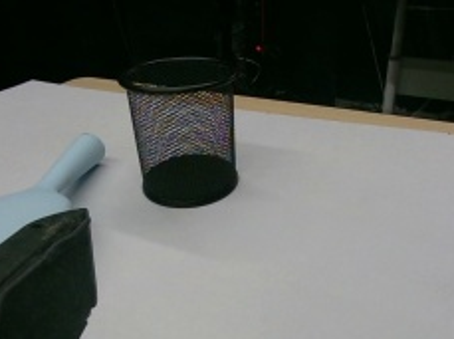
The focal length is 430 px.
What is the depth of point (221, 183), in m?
0.349
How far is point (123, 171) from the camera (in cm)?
40.3
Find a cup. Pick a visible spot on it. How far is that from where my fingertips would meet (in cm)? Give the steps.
Where the fingertips would meet: pixel (289, 222), depth: about 11.2 cm
Cup: pixel (177, 88), depth: about 29.3 cm
Forward = object depth - fingertip depth = 29.3 - 11.2 = 18.1 cm
Right of the fingertips: about -6.2 cm
Down from the fingertips: about -8.1 cm
Distance = sqrt(forward^2 + right^2 + down^2) = sqrt(18.1^2 + (-6.2)^2 + (-8.1)^2) = 20.8 cm
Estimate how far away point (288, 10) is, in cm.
192.4
